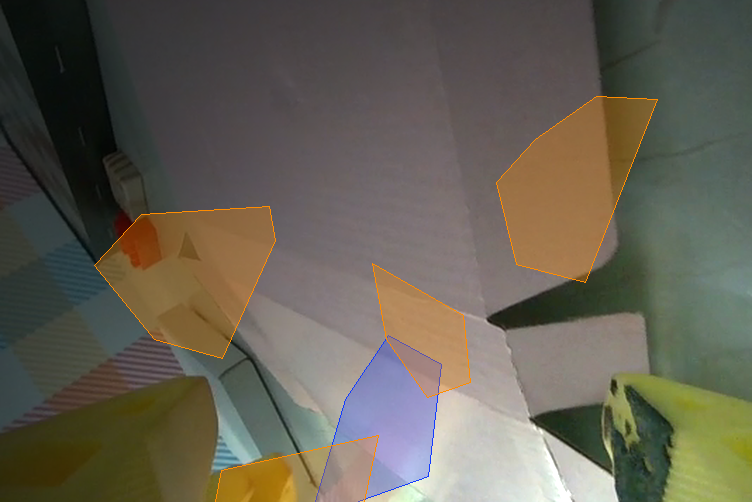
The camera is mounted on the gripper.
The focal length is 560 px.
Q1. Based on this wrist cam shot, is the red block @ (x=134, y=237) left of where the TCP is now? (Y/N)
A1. Y

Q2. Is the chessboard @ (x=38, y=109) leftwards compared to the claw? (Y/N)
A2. Y

